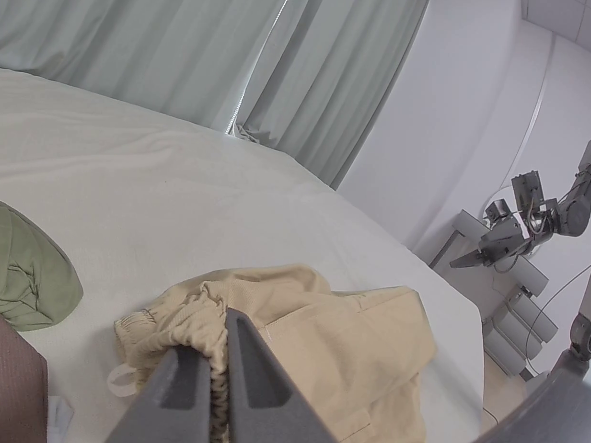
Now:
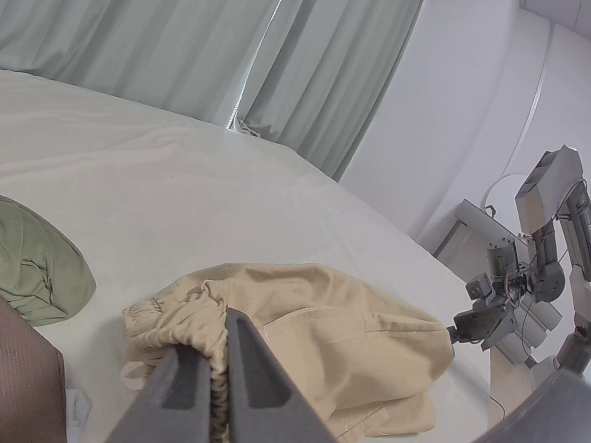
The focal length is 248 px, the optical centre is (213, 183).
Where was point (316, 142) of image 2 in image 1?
[315, 149]
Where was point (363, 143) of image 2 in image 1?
[361, 152]
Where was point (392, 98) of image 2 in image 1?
[392, 107]
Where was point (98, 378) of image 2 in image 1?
[81, 386]
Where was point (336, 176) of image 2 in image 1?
[334, 184]
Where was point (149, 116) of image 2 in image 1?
[147, 120]
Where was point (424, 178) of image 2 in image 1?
[423, 187]
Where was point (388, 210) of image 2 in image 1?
[385, 218]
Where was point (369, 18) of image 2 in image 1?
[371, 26]
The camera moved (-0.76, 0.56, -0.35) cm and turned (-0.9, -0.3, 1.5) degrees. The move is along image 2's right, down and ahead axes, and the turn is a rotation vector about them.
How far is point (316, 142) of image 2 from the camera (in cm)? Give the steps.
Match in image 1: (315, 149)
Lens distortion: small
Without the rotation = (315, 149) rotated by (0.9, 0.3, -1.5) degrees = (316, 142)
Disparity in x = 316 − 316 = 0 px, too small to triangulate
Estimated depth ≈ 176.0 cm
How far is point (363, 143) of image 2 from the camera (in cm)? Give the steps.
Match in image 1: (361, 152)
Lens distortion: too large to triangulate
Estimated depth ≈ 200.7 cm
